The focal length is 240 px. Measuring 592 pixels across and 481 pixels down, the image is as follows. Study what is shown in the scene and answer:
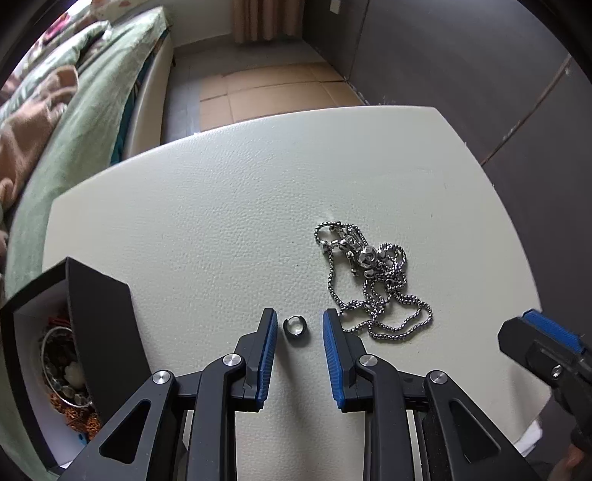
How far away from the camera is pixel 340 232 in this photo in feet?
0.472

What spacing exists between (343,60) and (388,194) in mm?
1126

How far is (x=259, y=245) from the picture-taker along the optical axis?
14.1cm

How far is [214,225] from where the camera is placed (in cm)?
14.4

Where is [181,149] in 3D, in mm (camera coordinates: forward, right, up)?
(168, -94, 77)

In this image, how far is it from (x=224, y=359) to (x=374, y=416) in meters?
0.056

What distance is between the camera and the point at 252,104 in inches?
32.96

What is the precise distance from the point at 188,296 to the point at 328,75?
122.0 centimetres

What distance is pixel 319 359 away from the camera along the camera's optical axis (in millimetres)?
118

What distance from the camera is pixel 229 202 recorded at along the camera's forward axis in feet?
0.493

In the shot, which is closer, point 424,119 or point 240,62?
point 424,119

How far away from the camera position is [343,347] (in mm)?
84

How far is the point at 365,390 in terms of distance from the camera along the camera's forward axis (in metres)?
0.064

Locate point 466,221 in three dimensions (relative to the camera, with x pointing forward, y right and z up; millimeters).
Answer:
(156, 139, 17)

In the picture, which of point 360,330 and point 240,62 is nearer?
point 360,330

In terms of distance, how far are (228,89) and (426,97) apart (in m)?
0.818

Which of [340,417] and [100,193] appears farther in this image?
[100,193]

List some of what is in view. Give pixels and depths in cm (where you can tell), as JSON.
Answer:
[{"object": "dark wall", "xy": [487, 66]}, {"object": "white table", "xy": [220, 203], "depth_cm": 15.0}, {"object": "tangled silver chain necklace", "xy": [373, 280]}, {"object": "open black jewelry box", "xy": [98, 325]}, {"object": "small silver ring", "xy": [295, 329]}]
